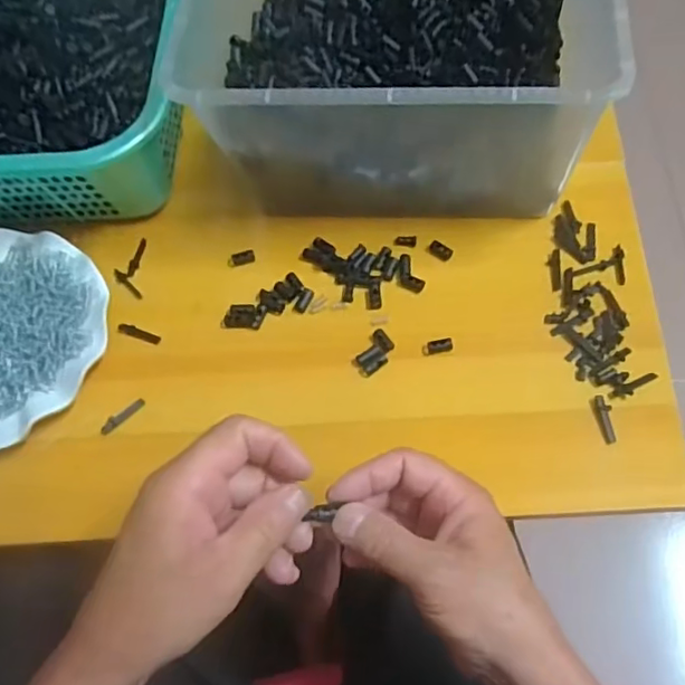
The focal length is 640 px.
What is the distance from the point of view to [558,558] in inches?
66.08

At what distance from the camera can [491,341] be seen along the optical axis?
1.562 ft

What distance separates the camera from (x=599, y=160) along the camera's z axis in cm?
54.0

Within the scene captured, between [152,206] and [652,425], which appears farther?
[152,206]

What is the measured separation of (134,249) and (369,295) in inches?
8.05

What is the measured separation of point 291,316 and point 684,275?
80.8cm

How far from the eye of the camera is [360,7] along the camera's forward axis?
22.56 inches

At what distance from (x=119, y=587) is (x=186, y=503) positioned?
45 mm

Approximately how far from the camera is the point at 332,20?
57.0cm

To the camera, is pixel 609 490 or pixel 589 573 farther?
pixel 589 573

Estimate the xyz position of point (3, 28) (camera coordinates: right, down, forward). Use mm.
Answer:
(-289, -268, 624)

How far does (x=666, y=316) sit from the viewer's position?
1.066 metres

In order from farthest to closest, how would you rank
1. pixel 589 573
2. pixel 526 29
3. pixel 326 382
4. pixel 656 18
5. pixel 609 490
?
pixel 589 573, pixel 656 18, pixel 526 29, pixel 326 382, pixel 609 490

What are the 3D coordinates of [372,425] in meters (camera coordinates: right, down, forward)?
(0.024, 0.062, 0.468)

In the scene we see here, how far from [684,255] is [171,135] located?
2.778 feet

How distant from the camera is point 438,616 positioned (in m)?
0.289

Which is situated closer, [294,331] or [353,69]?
[294,331]

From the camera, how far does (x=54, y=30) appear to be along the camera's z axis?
60.2 cm

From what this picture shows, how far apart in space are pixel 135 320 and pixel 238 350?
8.8 cm

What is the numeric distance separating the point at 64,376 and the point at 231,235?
0.174m

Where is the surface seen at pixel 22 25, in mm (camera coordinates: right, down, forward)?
(-270, -269, 616)

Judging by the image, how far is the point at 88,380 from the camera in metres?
0.493

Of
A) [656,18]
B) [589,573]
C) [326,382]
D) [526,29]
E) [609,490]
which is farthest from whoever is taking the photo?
[589,573]
